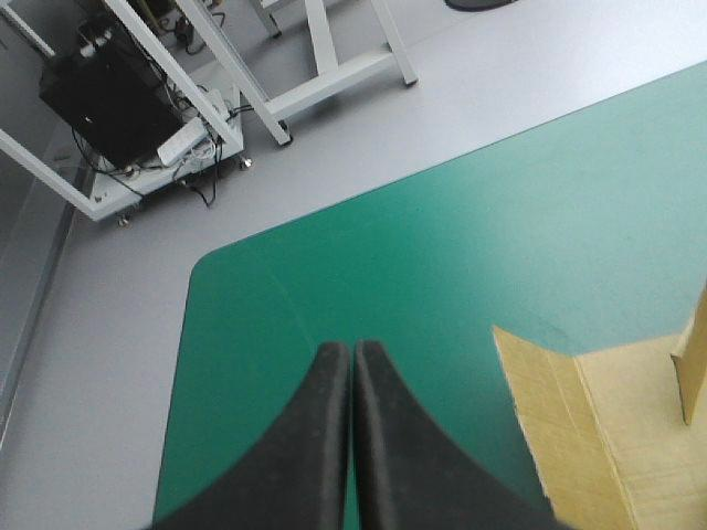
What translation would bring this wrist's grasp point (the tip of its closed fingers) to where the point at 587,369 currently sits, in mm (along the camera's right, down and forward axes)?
(185, 72, 312)

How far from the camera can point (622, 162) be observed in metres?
0.538

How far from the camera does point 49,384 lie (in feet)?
6.662

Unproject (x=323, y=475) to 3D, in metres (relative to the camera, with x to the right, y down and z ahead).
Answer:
(-0.003, 0.030, 0.069)

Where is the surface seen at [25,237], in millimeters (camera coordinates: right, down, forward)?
(-1563, -1, 2668)

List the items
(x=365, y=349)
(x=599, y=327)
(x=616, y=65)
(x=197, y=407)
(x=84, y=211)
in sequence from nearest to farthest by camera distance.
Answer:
(x=365, y=349), (x=599, y=327), (x=197, y=407), (x=616, y=65), (x=84, y=211)

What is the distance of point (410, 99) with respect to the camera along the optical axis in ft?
7.099

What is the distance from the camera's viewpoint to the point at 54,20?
2.741 m

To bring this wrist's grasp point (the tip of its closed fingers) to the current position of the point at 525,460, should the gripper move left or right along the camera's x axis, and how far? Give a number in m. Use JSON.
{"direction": "right", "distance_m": 0.130}

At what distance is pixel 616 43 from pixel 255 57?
187.1 centimetres

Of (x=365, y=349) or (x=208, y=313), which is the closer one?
(x=365, y=349)

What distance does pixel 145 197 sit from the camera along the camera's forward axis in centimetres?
253.9

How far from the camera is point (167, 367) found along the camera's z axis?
6.015ft

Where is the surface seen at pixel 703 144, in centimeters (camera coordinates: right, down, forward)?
(32.8, -8.7, 51.2)

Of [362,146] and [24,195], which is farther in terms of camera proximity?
[24,195]

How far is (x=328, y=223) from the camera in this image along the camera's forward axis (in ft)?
2.184

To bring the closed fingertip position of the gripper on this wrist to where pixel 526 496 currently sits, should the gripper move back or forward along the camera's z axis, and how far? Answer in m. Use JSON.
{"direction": "forward", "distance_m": 0.278}

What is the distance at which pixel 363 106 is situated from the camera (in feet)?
7.481

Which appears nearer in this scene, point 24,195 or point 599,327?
point 599,327

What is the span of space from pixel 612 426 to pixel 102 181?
2524 millimetres

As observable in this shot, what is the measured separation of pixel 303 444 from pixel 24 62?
10.740 ft

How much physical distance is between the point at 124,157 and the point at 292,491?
2.536 meters

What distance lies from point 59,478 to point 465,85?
1926 mm

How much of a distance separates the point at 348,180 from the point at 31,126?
2092 mm

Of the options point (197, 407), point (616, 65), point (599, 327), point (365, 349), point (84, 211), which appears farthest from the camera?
point (84, 211)

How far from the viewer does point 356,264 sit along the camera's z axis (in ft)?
1.986

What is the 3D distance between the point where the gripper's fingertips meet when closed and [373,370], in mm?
21
